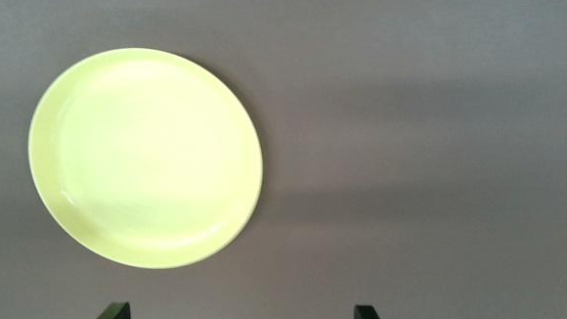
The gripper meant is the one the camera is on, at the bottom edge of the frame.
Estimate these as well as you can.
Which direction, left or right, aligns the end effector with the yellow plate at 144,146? left
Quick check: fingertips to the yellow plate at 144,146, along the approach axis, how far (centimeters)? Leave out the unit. 15.8
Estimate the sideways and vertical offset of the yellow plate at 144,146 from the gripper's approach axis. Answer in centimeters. 9.3 left and 6.7 up
